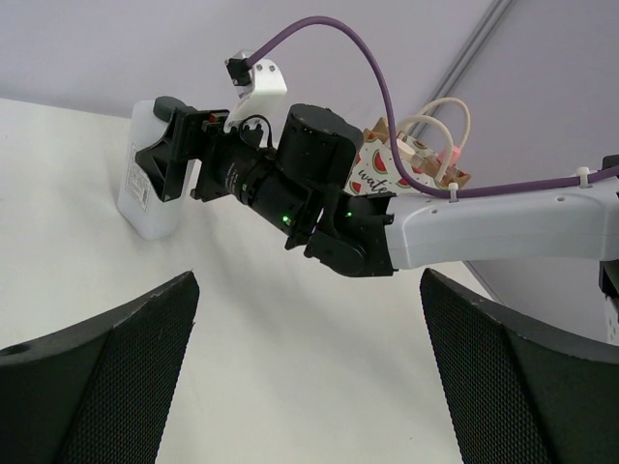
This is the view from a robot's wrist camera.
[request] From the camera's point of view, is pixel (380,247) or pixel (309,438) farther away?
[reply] Pixel (309,438).
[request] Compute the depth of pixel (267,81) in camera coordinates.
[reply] 33.3 cm.
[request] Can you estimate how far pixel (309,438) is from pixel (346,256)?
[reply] 19.8 cm.
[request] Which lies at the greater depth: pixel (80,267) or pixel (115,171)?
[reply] Pixel (115,171).
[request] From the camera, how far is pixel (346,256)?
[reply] 33.2 cm.
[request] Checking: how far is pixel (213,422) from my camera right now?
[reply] 35.4 cm.
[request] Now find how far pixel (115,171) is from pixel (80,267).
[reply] 17.4 cm.
